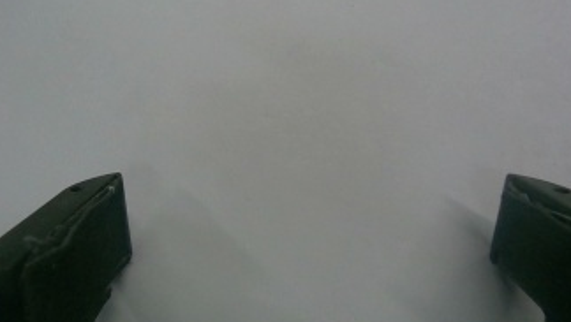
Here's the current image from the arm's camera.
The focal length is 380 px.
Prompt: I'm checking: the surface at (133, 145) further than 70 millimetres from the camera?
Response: yes

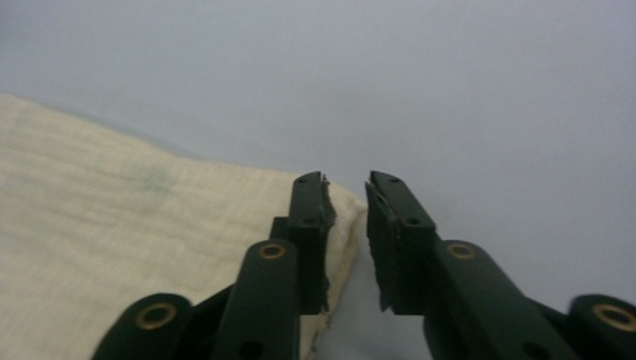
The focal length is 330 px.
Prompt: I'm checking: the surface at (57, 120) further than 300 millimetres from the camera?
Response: no

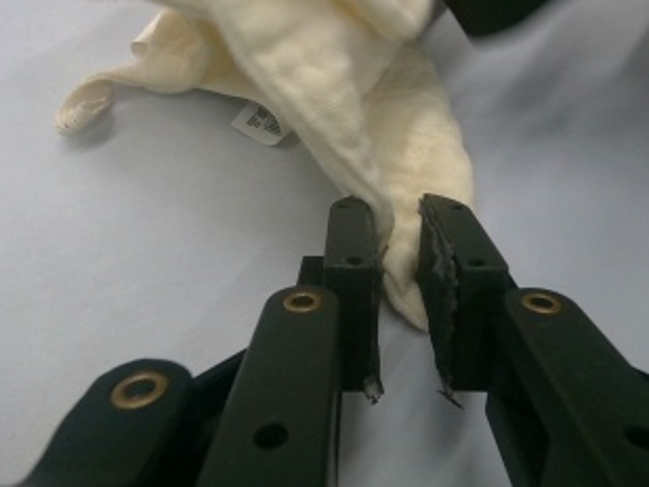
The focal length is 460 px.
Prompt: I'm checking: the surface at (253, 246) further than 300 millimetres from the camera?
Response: no

